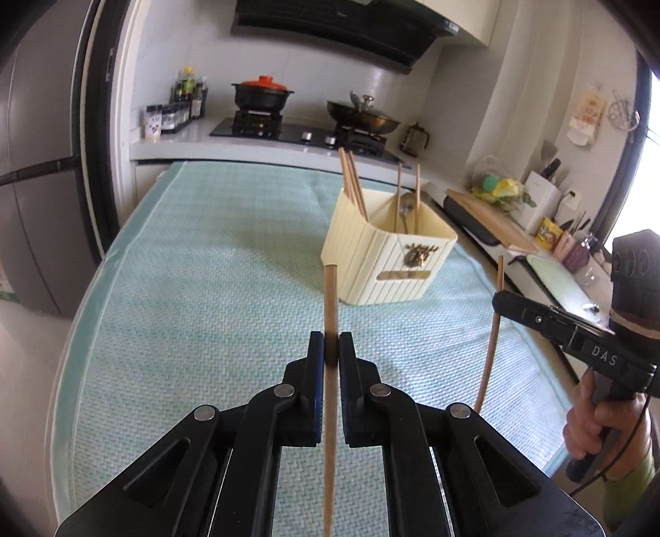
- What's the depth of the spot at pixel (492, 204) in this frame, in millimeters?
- 908mm
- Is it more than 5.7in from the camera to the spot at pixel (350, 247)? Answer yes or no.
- Yes
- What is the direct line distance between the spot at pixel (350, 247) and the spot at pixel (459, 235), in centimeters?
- 52.8cm
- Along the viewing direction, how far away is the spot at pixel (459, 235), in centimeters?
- 70.9cm
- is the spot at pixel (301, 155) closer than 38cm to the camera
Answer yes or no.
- No
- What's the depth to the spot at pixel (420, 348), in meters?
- 0.334m
